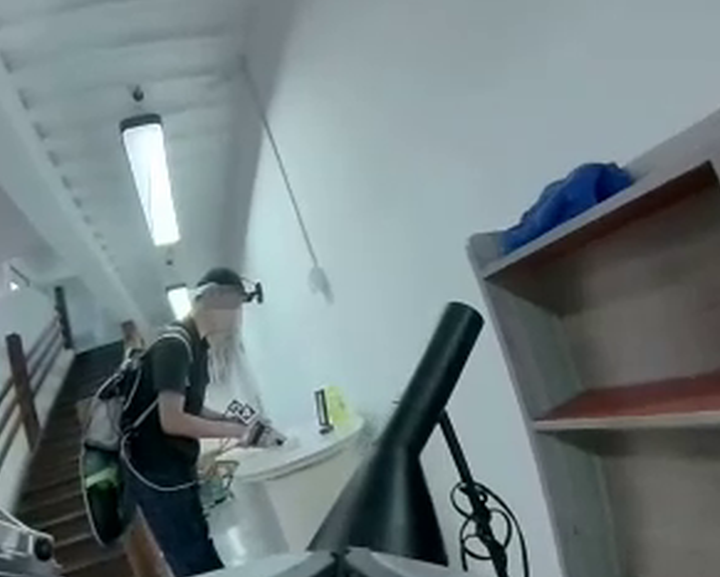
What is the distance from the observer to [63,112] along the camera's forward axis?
1.760m

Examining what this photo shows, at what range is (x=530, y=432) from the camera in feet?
1.501

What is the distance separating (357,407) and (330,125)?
1.079 m

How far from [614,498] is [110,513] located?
1.922 m

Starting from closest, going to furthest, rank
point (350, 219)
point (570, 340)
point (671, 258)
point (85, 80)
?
point (671, 258)
point (570, 340)
point (350, 219)
point (85, 80)

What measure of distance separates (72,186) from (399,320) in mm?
2578

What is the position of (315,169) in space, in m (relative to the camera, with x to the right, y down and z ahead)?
(-0.168, -0.460, 1.449)

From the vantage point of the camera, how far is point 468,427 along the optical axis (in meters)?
0.886

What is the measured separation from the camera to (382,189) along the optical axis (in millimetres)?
1058

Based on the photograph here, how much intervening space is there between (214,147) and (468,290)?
7.656 feet

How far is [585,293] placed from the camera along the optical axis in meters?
0.503

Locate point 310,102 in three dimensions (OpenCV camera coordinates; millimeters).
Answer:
(-178, -694, 1369)

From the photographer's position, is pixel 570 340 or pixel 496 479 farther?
pixel 496 479

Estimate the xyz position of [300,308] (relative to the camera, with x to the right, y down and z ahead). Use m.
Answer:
(-0.305, 0.097, 1.915)

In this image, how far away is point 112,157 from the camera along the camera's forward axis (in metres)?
2.231

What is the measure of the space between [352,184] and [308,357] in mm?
1050

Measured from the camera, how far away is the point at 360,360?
139.2cm

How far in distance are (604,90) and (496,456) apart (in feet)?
2.495

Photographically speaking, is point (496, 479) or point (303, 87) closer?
point (496, 479)

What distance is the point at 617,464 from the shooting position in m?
0.455

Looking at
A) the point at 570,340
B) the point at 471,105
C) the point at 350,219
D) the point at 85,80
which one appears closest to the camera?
the point at 570,340

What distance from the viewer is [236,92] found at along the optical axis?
7.116ft

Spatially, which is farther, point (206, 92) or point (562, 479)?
point (206, 92)
